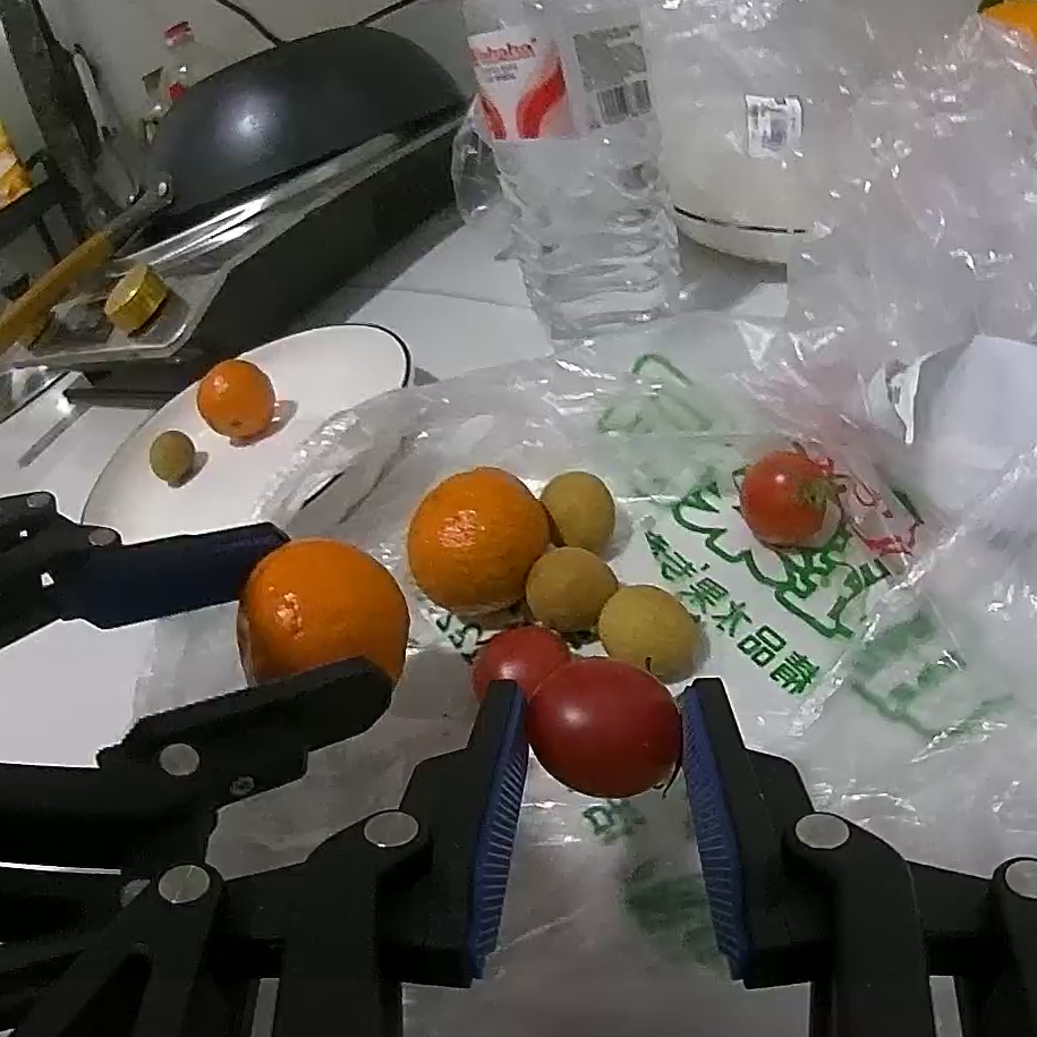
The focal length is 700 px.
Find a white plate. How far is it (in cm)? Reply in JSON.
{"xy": [325, 368], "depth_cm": 33.1}
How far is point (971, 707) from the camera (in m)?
0.16
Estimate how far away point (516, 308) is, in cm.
37.6
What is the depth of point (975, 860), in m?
0.12
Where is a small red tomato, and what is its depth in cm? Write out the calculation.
Location: (784, 496)
Edge pixels: (740, 498), (835, 498)
Span in the image = 835 - 740 = 95 px
Physical span: about 2.9 cm
Distance = focal length * physical span / span in the image = 700 * 2.9 / 95 = 21.4 cm
